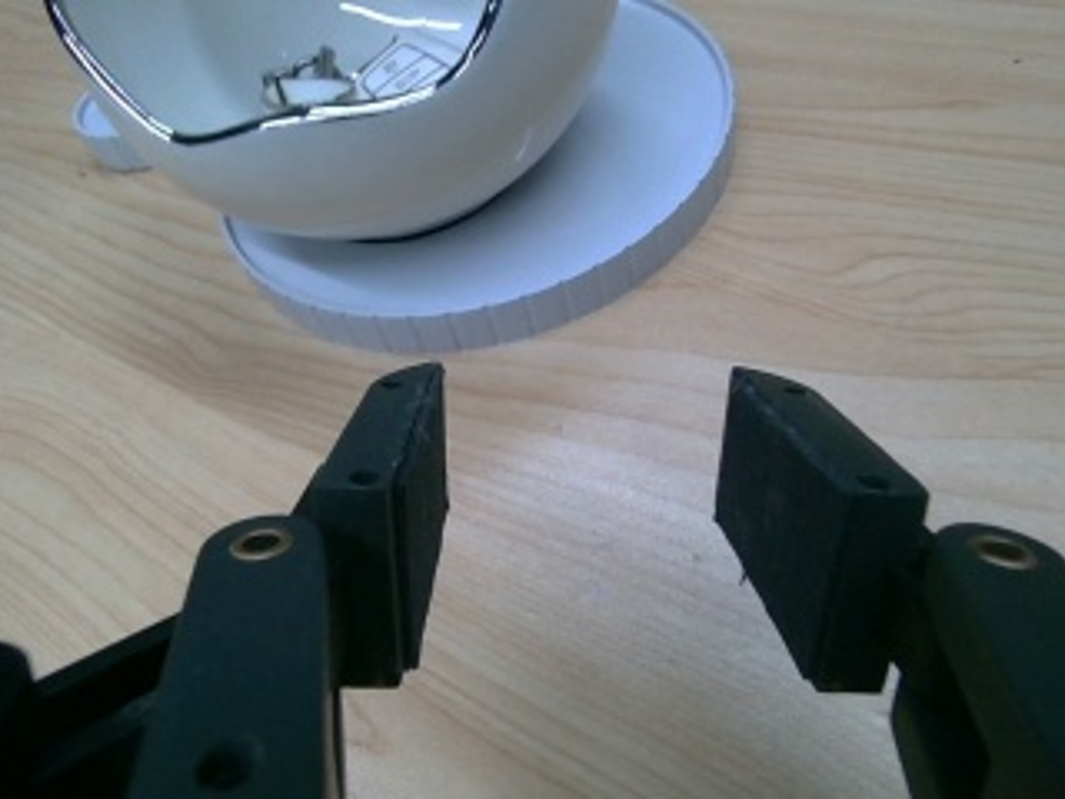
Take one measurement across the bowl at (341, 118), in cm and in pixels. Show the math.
Physical size ≈ 10.5 cm
Edge pixels: (111, 119), (567, 119)
Apparent size = 567 - 111 = 456 px
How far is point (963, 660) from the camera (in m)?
0.061
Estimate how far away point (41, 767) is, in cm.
5.9
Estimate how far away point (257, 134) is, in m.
0.149
